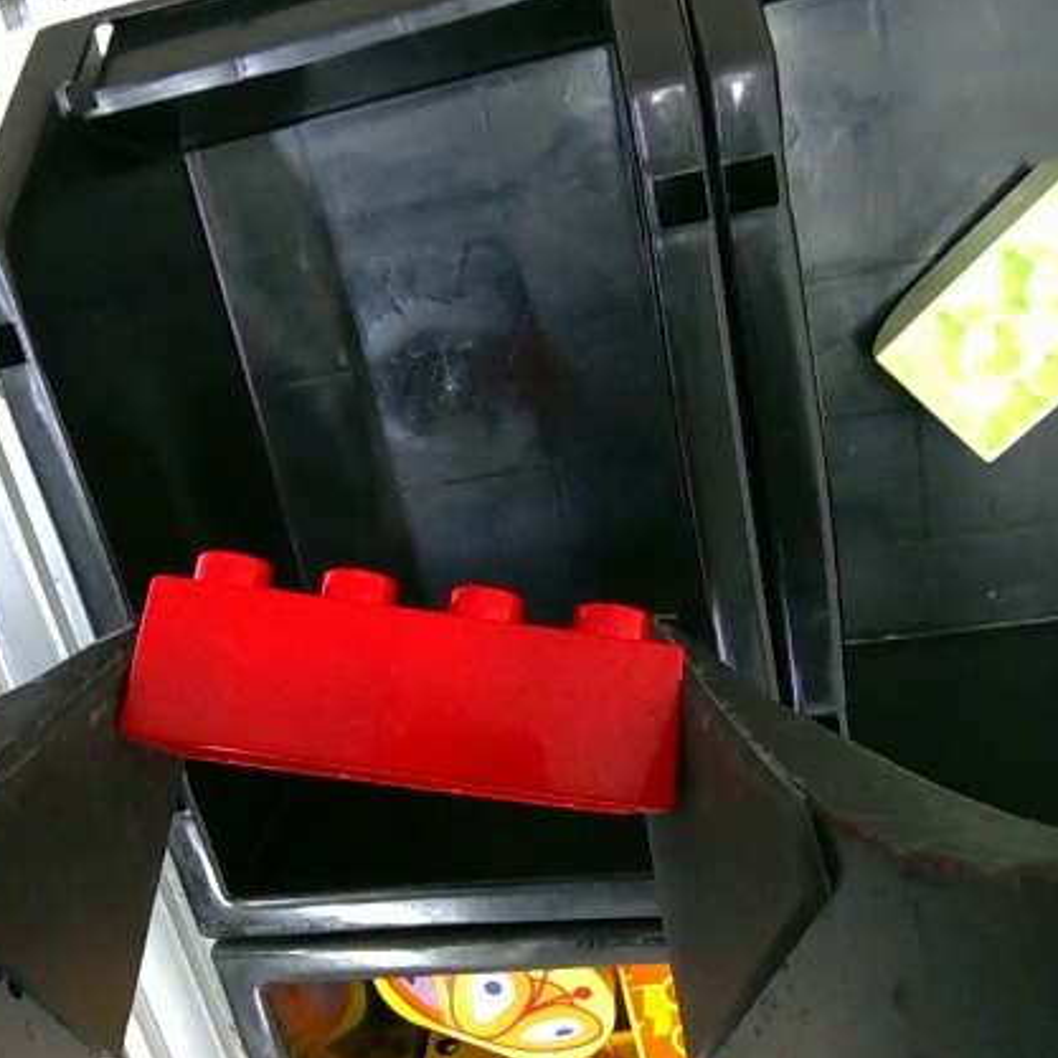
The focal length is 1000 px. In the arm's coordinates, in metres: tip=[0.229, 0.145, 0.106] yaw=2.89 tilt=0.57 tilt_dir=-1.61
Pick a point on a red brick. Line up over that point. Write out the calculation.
Red brick: at (399, 688)
Where the gripper would land: (411, 638)
Gap right in the image ≈ 0.005 m
Gap up in the image ≈ 0.009 m (measured parallel to the ground, though from here the point appears below the landing spot)
Image right, in the arm's axes = (cos(yaw), sin(yaw)) = (cos(2.89), sin(2.89)) = (-0.969, 0.249)
Image up, in the arm's axes = (-sin(yaw), cos(yaw)) = (-0.249, -0.969)
Move = gap right × image right + gap up × image up = 0.005 × (-0.969, 0.249) + 0.009 × (-0.249, -0.969) = (-0.007, -0.007) m
Target = tip + move = (0.229, 0.145) + (-0.007, -0.007) = (0.222, 0.138) m
Length of the move = √((-0.007)² + (-0.007)²) = 0.010 m
Lined up before moving (within 0.02 m)? 0.010 < 0.02, so yes
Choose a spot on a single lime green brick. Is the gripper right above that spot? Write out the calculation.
Single lime green brick: at (1036, 310)
Where the gripper would land: (411, 638)
Gap right in the image ≈ 0.107 m
Gap up in the image ≈ 0.043 m
Image right, in the arm's axes = (cos(yaw), sin(yaw)) = (cos(2.89), sin(2.89)) = (-0.969, 0.249)
Image up, in the arm's axes = (-sin(yaw), cos(yaw)) = (-0.249, -0.969)
Move = gap right × image right + gap up × image up = 0.107 × (-0.969, 0.249) + 0.043 × (-0.249, -0.969) = (-0.114, -0.015) m
Target = tip + move = (0.229, 0.145) + (-0.114, -0.015) = (0.115, 0.130) m
Length of the move = √((-0.114)² + (-0.015)²) = 0.115 m
Lined up (within 0.02 m)? 0.115 ≥ 0.02, so no
